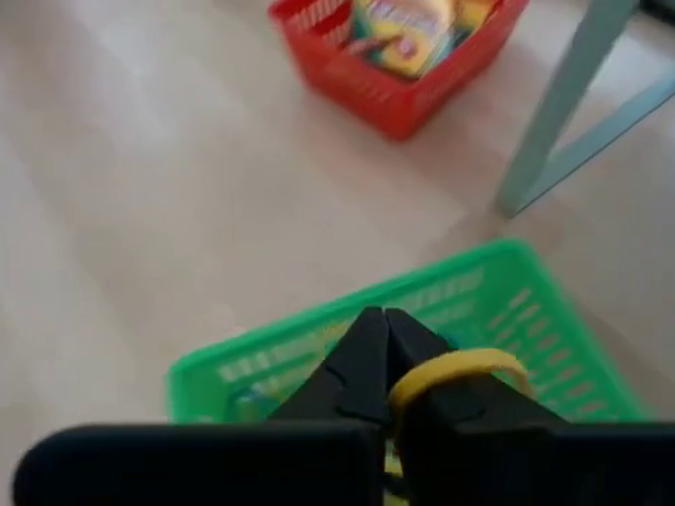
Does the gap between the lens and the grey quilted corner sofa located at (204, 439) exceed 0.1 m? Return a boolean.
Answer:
I'd need a view that shows the grey quilted corner sofa, and this one doesn't.
In this picture, how far from the camera is the spot at pixel (394, 186)? A rough figure will do.
Answer:
Looks like 0.27 m.
For this image, determine the depth of the red plastic basket located at (383, 87). A rough figure will do.
Answer:
Depth: 0.26 m.
Work out how far the spot at pixel (452, 90) is from the camera's viewpoint. A rough figure will do.
Answer:
That's 0.30 m.
